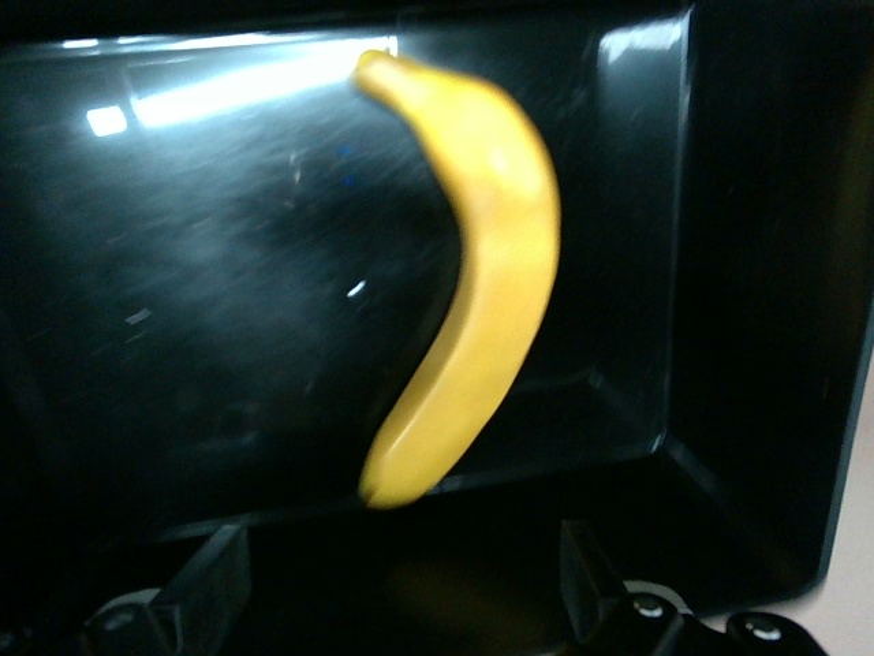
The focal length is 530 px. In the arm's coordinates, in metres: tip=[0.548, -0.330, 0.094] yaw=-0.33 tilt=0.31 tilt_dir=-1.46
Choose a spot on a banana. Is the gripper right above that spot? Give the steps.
Banana: pixel (477, 299)
Spot straight below the gripper: (392, 406)
Offset right in the picture ≈ 0.036 m
Offset up in the picture ≈ 0.052 m
Picture right, in the arm's axes = (cos(yaw), sin(yaw)) = (cos(-0.33), sin(-0.33)) = (0.946, -0.324)
Picture up, in the arm's axes = (-sin(yaw), cos(yaw)) = (0.324, 0.946)
Move = offset right * picture right + offset up * picture up = 0.036 * (0.946, -0.324) + 0.052 * (0.324, 0.946) = (0.051, 0.038) m
New position = tip + move = (0.548, -0.330) + (0.051, 0.038) = (0.599, -0.292) m
Length of the move = sqrt(0.051^2 + 0.038^2) = 0.064 m
Lined up (within 0.02 m)? 0.064 >= 0.02, so no
